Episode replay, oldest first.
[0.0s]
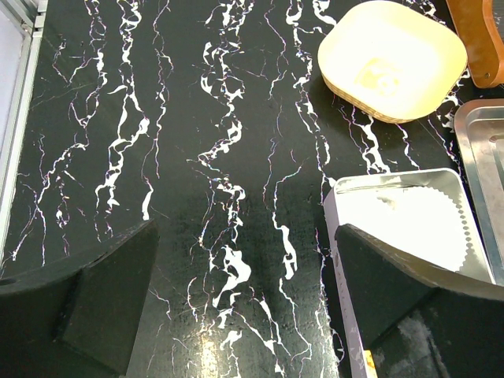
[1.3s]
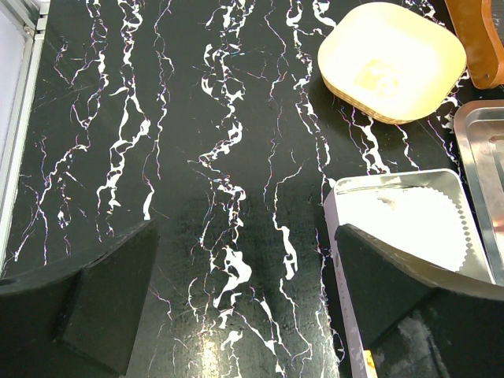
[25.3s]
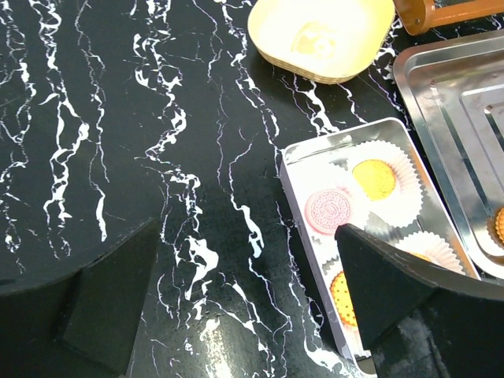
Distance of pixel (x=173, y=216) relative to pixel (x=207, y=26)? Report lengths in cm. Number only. 24.0
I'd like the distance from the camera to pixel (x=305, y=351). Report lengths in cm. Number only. 26.5
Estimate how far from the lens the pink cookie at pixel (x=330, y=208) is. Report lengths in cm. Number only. 28.6
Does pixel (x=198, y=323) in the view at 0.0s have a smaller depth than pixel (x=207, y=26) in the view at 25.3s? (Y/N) Y
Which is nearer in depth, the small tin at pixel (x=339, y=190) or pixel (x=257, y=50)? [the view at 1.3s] small tin at pixel (x=339, y=190)
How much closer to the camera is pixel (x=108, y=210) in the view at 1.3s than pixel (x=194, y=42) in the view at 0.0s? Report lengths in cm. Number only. 7.0
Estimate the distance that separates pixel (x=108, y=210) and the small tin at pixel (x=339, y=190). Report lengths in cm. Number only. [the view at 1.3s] 23.7
